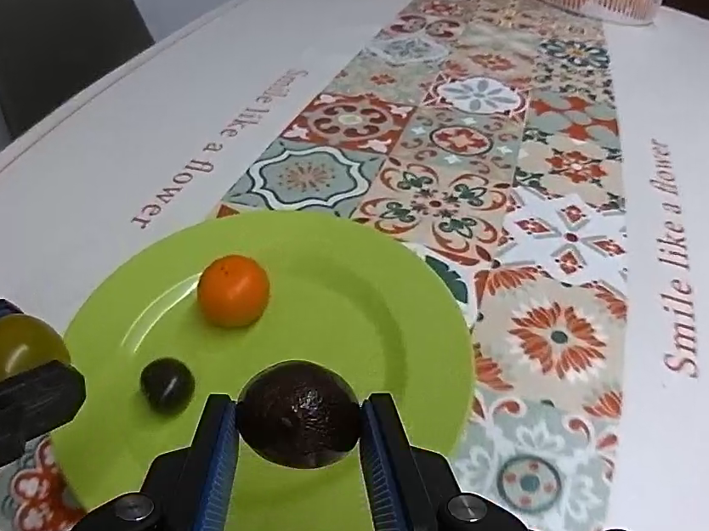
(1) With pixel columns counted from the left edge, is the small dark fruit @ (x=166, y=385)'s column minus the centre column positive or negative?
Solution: negative
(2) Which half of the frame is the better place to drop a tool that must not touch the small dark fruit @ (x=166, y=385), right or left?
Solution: right
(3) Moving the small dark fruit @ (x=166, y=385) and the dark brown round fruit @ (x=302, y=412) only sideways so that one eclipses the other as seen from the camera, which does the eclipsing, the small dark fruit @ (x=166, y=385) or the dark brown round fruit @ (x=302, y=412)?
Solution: the dark brown round fruit
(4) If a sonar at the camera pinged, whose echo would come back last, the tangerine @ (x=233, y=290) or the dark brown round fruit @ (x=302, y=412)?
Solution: the tangerine
